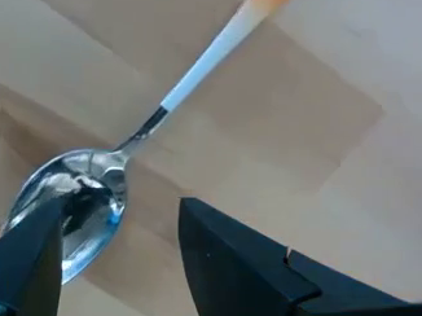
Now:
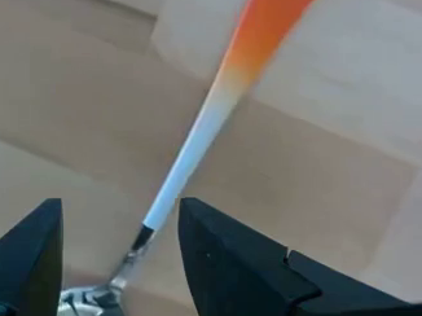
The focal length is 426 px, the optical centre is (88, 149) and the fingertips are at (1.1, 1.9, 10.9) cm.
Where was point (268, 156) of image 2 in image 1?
[271, 75]
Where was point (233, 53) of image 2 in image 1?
out of view
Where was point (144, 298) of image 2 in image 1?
[143, 172]
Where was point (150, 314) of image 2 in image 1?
[146, 187]
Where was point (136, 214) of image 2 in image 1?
[155, 96]
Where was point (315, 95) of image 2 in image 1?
[323, 32]
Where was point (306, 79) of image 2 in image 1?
[320, 16]
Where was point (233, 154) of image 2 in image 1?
[244, 66]
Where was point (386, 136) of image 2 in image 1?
[368, 80]
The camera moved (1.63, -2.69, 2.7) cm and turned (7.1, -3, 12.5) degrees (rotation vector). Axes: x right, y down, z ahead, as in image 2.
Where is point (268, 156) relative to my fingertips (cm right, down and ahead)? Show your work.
Same point in image 1: (271, 75)
Lens distortion: small
Without the rotation = (271, 75) rotated by (-7.1, 3, -12.5) degrees = (279, 87)
Parallax in y = 87 - 156 = -69 px
Pixels from centre = 87 - 149 = -62 px
Depth = (focal length * move down - pixels from centre * move ahead) / parallax = (426 * (-2.69) - (-62) * 2.7) / (-69) = (-1145.94 - (-167.4)) / (-69) = -978.54 / (-69) = 14.2 cm
Right of the camera = (x - centre x) * depth / focal length = (268 - 88) * 14.2 / 426 = 6.0 cm
Down from the camera = (y - centre y) * depth / focal length = (156 - 149) * 14.2 / 426 = 0.2 cm
From the fingertips = (right, down, depth) - fingertips = (6.0, 0.2, 14.2) - (1.1, 1.9, 10.9) = (4.9, -1.7, 3.3) cm
Between the fingers? no
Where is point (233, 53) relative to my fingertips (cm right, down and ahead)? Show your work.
Same point in image 1: out of view, so can't triangulate
Estimated depth ≈ 13.5 cm
Right of the camera = (x - centre x) * depth / focal length = (233 - 88) * 13.5 / 426 = 4.6 cm
Down from the camera = (y - centre y) * depth / focal length = (53 - 149) * 13.5 / 426 = -3.0 cm
From the fingertips = (right, down, depth) - fingertips = (4.6, -3.0, 13.5) - (1.1, 1.9, 10.9) = (3.5, -4.9, 2.6) cm
Between the fingers? no
